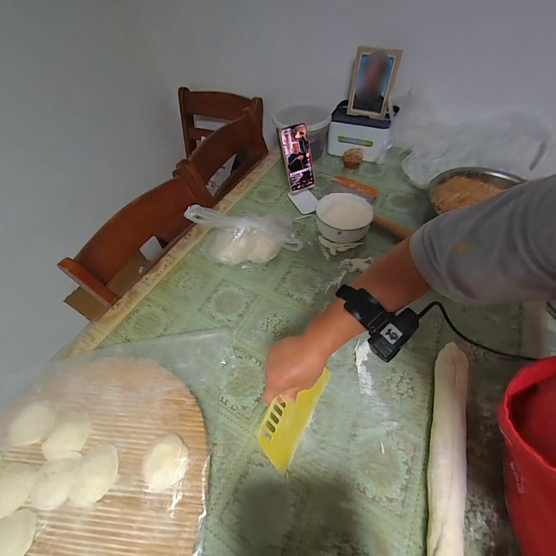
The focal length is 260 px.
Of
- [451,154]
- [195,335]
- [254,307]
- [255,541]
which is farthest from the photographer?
[451,154]

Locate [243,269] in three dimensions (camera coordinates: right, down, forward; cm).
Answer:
(-8.4, -2.0, 64.2)

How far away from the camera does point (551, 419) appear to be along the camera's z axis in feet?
0.750

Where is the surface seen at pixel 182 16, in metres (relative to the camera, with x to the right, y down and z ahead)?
(-0.304, -0.831, 0.842)

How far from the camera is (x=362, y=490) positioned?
0.391 metres

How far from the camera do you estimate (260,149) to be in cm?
104.0

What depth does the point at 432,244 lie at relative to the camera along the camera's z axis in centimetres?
31.5

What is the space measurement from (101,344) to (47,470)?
0.703 ft

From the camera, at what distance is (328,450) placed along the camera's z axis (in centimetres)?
41.8

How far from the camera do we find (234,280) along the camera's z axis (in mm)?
631

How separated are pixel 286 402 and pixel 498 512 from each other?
320 mm

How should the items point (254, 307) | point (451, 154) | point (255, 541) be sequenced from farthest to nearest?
point (451, 154)
point (254, 307)
point (255, 541)

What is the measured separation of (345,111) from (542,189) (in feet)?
2.624

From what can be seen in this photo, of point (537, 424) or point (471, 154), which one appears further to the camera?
point (471, 154)

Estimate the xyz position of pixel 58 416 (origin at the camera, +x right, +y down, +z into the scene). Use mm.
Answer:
(-376, 236, 452)

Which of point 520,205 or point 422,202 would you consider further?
point 422,202

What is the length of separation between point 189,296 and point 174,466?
12.92 inches

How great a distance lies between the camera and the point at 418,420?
0.439 metres

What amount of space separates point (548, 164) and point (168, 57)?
141.3cm

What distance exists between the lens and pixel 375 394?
0.460 m

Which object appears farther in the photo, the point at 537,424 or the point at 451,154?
the point at 451,154

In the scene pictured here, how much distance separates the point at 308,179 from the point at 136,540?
789mm

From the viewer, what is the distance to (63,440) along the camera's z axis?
0.419 metres
